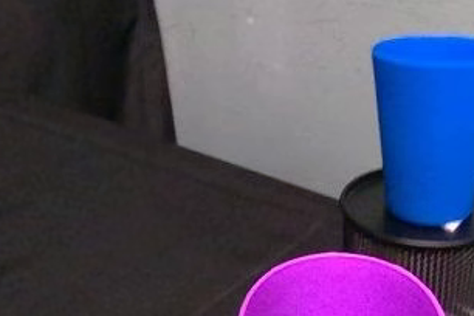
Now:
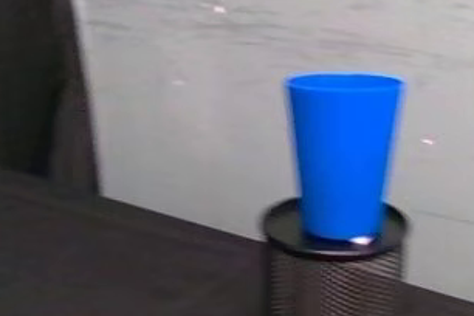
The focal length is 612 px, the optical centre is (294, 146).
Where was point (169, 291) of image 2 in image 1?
[243, 254]
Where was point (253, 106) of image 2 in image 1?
[328, 46]
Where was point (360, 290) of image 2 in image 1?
[449, 282]
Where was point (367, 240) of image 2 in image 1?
[458, 225]
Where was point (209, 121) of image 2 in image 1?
[282, 61]
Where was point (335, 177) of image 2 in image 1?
[425, 159]
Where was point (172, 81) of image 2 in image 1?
[244, 19]
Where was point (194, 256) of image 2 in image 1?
[268, 214]
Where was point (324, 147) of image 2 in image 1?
[414, 127]
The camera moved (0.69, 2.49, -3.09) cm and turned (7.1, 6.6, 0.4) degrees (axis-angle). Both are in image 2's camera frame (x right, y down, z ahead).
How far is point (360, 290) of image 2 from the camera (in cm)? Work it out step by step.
Match in image 1: (449, 282)
Lens distortion: small
Without the rotation = (449, 282) rotated by (-7.1, -6.6, -0.4) degrees = (381, 359)
Shift in y = 359 − 290 = 69 px
Pixels from centre = 359 − 146 = 213 px
Depth = (focal length × move down − pixels from centre × move ahead) / shift = (612 × 2.49 − 213 × (-3.09)) / 69 = (1523.88 − (-658.17)) / 69 = 2182.05 / 69 = 31.6 cm
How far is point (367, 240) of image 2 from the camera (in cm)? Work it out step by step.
Match in image 1: (458, 225)
Lens distortion: small
Without the rotation = (458, 225) rotated by (-7.1, -6.6, -0.4) degrees = (388, 300)
Shift in y = 300 − 240 = 60 px
Pixels from centre = 300 − 146 = 154 px
Depth = (focal length × move down − pixels from centre × move ahead) / shift = (612 × 2.49 − 154 × (-3.09)) / 60 = (1523.88 − (-475.86)) / 60 = 1999.74 / 60 = 33.3 cm
